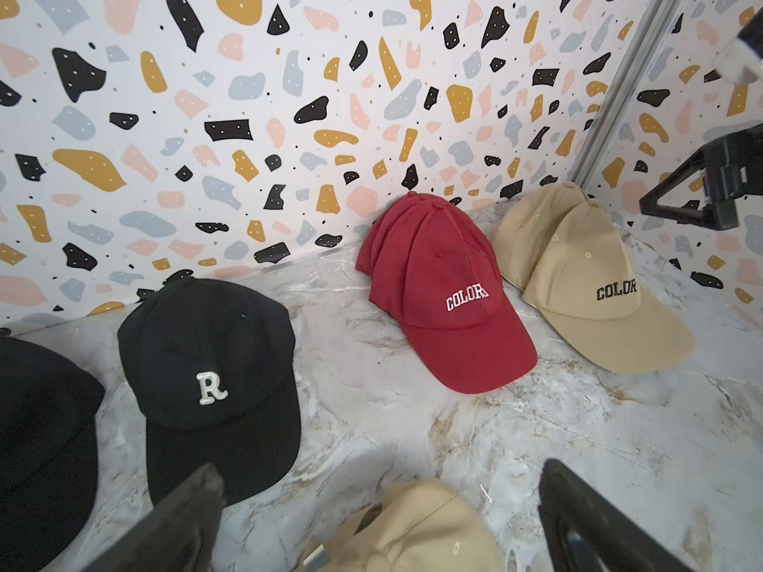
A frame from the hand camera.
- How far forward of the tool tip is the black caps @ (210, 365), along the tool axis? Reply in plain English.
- Approx. 8.0 inches.
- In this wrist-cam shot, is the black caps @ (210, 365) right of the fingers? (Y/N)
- N
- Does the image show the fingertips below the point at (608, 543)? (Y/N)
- N.
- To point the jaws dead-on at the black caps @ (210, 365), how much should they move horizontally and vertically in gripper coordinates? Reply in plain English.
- You'd move 6.8 inches to the left and 4.8 inches down.
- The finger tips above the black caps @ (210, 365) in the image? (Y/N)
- N.
